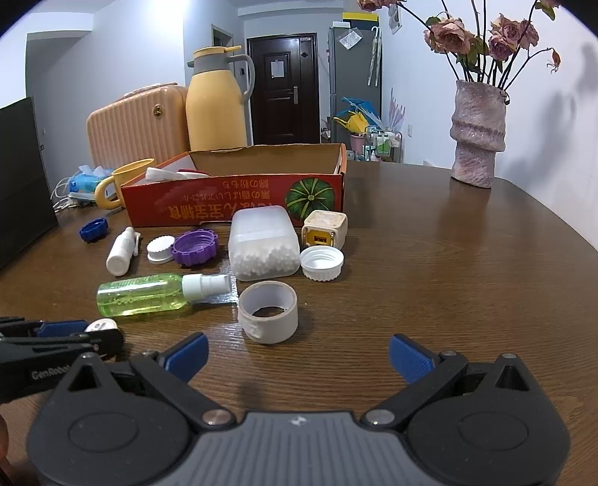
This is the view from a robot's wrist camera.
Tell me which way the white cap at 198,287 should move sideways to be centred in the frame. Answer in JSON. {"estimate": "right"}
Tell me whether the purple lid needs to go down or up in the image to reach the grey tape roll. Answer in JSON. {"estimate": "down"}
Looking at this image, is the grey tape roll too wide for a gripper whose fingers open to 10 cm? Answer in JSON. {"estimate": false}
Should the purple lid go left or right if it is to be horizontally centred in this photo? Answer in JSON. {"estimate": "right"}
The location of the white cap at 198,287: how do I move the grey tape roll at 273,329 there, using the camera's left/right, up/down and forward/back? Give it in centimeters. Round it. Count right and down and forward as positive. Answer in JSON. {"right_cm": -7, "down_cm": -3, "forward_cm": 3}
